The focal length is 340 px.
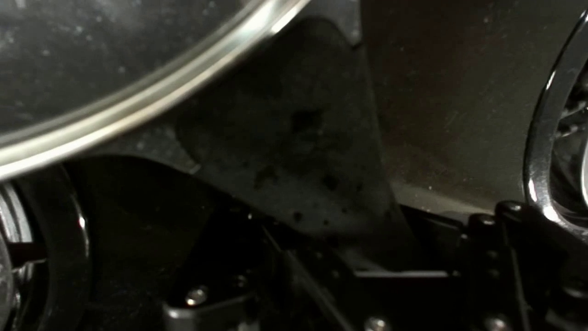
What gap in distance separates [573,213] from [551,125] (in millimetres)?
92

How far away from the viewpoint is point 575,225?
25.3 centimetres

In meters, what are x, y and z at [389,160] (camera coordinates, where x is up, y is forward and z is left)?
(0.003, 0.176, -0.048)

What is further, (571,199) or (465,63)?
(571,199)

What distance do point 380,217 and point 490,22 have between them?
0.113 metres

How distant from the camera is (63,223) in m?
0.138

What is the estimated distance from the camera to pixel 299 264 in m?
0.098

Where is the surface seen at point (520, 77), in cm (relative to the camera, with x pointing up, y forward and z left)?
(4.7, 17.9, -11.9)

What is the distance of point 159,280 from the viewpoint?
166 millimetres

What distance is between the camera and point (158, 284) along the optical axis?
16.7cm

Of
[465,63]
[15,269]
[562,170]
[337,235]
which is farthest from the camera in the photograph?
[562,170]

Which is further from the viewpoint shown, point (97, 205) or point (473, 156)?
point (473, 156)

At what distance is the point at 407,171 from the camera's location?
0.601ft

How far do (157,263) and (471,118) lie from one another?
17.7 centimetres

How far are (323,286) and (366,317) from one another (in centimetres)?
1.7

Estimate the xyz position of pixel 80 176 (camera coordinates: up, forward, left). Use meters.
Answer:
(-0.004, 0.135, 0.086)

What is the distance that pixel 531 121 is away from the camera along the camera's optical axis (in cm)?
19.7

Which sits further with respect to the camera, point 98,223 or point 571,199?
point 571,199

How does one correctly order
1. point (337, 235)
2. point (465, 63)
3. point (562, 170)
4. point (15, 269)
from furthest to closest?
point (562, 170) > point (465, 63) > point (15, 269) > point (337, 235)

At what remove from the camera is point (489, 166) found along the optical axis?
0.202 metres

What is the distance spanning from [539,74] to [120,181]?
0.216 meters

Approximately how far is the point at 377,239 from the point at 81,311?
13.9cm

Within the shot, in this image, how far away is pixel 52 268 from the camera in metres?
0.142
